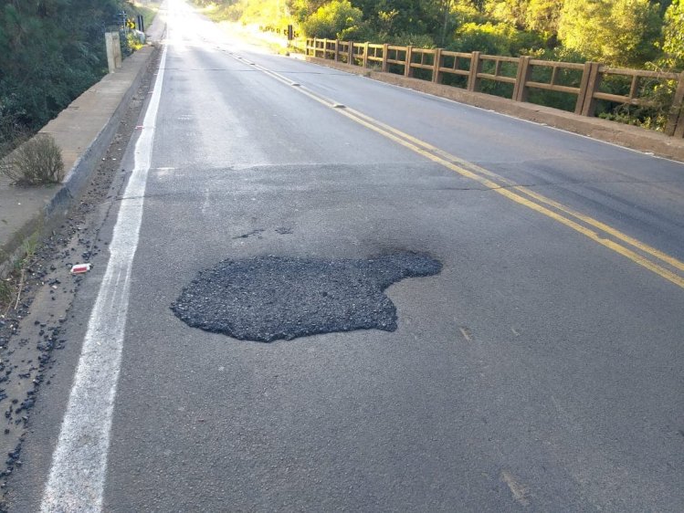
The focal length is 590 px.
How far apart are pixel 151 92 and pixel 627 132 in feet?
38.9

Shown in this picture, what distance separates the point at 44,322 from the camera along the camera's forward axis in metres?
3.74

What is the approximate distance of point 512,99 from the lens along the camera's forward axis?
54.3 ft

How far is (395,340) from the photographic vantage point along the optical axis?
3674mm

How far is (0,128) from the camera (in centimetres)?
1213

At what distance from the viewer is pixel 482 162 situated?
8642 mm

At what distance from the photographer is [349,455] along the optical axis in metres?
2.69

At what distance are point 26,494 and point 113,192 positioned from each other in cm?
471

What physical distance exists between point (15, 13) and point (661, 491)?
15351mm

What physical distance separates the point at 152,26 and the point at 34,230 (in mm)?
77105

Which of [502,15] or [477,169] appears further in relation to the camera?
[502,15]

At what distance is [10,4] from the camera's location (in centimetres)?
1393

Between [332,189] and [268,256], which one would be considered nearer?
[268,256]

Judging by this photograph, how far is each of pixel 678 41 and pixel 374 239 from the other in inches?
460

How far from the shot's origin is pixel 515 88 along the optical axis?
53.4 feet

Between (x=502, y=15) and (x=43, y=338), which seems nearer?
(x=43, y=338)

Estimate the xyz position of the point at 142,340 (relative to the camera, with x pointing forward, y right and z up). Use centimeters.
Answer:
(354, -121, -51)

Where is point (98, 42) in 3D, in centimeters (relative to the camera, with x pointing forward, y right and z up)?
(2276, -949, 833)

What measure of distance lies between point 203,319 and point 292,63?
29627mm

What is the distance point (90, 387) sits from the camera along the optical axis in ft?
10.2

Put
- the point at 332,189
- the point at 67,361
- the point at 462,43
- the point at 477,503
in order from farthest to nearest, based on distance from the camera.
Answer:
the point at 462,43 → the point at 332,189 → the point at 67,361 → the point at 477,503

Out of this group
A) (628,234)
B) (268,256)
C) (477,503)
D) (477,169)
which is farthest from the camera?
(477,169)

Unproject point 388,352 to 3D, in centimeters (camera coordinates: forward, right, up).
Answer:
(354, 28, -58)
